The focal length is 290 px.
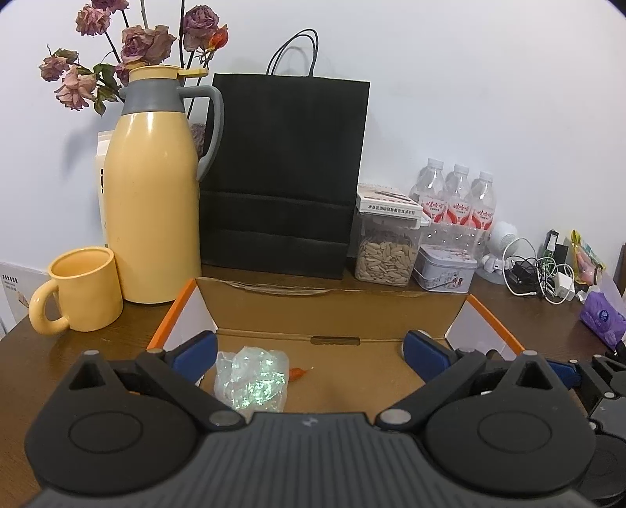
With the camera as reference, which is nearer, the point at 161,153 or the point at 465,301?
the point at 161,153

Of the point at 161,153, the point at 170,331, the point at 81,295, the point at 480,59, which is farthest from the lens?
the point at 480,59

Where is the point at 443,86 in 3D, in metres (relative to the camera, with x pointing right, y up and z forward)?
(0.264, 0.351, 0.467)

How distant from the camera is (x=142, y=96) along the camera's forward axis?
0.272 m

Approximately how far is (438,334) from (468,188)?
0.344 metres

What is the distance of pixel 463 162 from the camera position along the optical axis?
0.528m

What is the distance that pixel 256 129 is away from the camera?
1.366ft

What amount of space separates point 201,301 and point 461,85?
611 mm

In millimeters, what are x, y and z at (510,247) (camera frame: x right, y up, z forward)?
(430, 28, 526)

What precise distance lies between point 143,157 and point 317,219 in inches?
10.77

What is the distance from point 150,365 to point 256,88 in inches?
17.22

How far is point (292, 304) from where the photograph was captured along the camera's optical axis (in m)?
0.311

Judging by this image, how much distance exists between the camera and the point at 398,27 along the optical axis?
0.420m

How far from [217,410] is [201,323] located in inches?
9.34

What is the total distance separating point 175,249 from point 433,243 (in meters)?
0.456

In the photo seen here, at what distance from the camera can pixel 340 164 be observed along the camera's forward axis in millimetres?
426

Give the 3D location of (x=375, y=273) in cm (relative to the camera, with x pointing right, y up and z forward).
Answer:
(10.7, -2.1, 48.2)

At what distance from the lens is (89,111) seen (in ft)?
1.529

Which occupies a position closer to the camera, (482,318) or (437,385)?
(437,385)

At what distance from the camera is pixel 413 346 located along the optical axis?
0.125m

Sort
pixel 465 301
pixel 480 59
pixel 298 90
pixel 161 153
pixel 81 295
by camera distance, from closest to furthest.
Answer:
pixel 81 295
pixel 161 153
pixel 465 301
pixel 298 90
pixel 480 59

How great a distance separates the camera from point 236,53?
1.456ft

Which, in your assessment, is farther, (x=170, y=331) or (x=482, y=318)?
(x=482, y=318)
